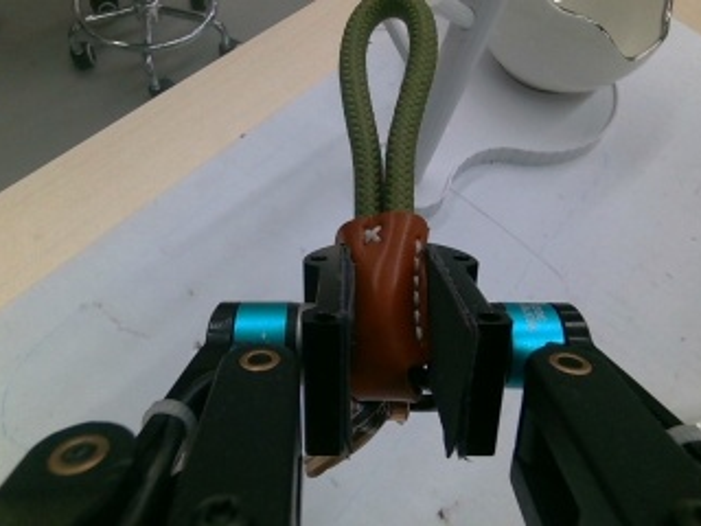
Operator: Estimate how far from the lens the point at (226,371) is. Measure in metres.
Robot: 0.068 metres
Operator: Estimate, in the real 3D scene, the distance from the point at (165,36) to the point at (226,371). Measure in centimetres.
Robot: 134.6 centimetres
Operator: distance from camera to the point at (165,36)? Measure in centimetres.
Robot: 118.9 centimetres
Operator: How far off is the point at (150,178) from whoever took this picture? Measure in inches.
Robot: 12.9 inches
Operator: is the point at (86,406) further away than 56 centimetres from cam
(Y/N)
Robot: N
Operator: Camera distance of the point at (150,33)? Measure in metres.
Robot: 1.142 metres
